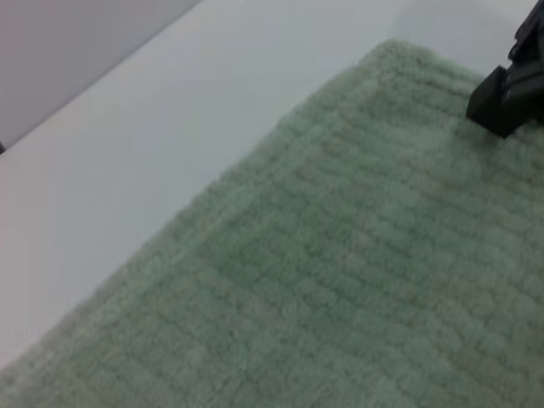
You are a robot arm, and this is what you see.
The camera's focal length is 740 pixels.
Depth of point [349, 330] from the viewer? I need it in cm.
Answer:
25.8
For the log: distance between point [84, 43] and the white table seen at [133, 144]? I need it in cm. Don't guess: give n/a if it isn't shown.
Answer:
6.3
